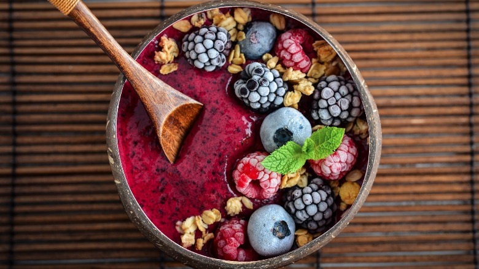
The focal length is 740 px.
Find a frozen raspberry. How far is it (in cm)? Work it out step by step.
Position in the image: (255, 177)
Endpoints: (239, 160), (272, 195)
Apparent span = sqrt((272 - 239)**2 + (195 - 160)**2) = 48 px
Actual span ~ 2.0 cm
Depth = focal length * actual span / apparent span = 740 * 2.0 / 48 = 30.8 cm
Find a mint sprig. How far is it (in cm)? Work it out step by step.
Position in the image: (305, 152)
Endpoints: (265, 167), (344, 133)
Apparent span = sqrt((344 - 265)**2 + (167 - 133)**2) = 86 px
Actual span ~ 3.6 cm
Depth = focal length * actual span / apparent span = 740 * 3.6 / 86 = 31.0 cm
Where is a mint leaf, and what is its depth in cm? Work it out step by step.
Position in the image: (285, 159)
Endpoints: (263, 166), (305, 154)
Apparent span = sqrt((305 - 263)**2 + (166 - 154)**2) = 44 px
Actual span ~ 1.8 cm
Depth = focal length * actual span / apparent span = 740 * 1.8 / 44 = 30.3 cm
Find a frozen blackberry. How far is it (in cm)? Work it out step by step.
Position in the image: (311, 205)
Endpoints: (298, 187), (325, 226)
Apparent span = sqrt((325 - 298)**2 + (226 - 187)**2) = 47 px
Actual span ~ 2.1 cm
Depth = focal length * actual span / apparent span = 740 * 2.1 / 47 = 33.1 cm
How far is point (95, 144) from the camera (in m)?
0.388
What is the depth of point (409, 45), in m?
0.391
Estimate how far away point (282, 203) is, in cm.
32.5
